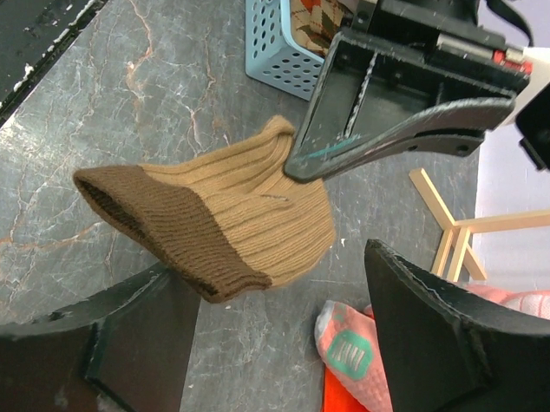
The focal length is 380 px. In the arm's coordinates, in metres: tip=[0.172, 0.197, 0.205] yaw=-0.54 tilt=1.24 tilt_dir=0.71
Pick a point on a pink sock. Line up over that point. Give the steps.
Pink sock: pixel (345, 333)
Where the gripper would land: (113, 268)
Gap right in the image ~ 0.213 m
Gap up in the image ~ -0.058 m
Image right, in the arm's axes = (cos(yaw), sin(yaw)) = (cos(-0.54), sin(-0.54)) = (0.858, -0.514)
Image up, in the arm's axes = (-sin(yaw), cos(yaw)) = (0.514, 0.858)
Move = gap right * image right + gap up * image up = 0.213 * (0.858, -0.514) + (-0.058) * (0.514, 0.858) = (0.153, -0.159) m
Target = tip + move = (0.172, 0.197) + (0.153, -0.159) = (0.325, 0.038) m
Distance to move = sqrt(0.153**2 + (-0.159)**2) = 0.221 m
Lined up before moving (within 0.02 m)? 0.221 >= 0.02, so no
